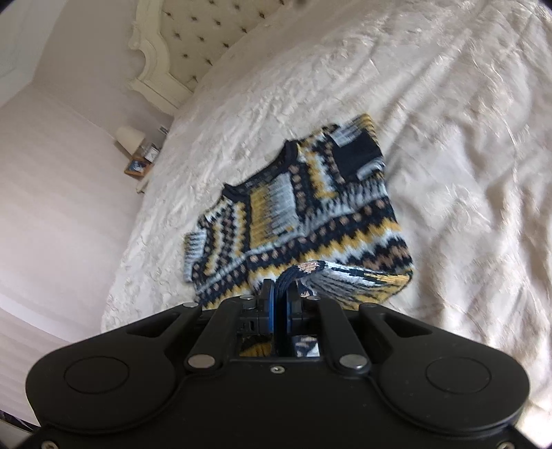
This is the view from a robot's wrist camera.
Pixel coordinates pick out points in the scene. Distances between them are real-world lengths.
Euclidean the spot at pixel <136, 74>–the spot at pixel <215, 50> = 0.62 m
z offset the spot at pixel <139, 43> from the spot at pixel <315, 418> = 1.18 m
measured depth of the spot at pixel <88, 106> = 1.51 m
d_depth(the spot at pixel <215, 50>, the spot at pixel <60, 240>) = 0.21 m
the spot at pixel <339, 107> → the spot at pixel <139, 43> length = 1.63 m
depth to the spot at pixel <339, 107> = 0.43 m
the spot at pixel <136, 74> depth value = 1.44 m
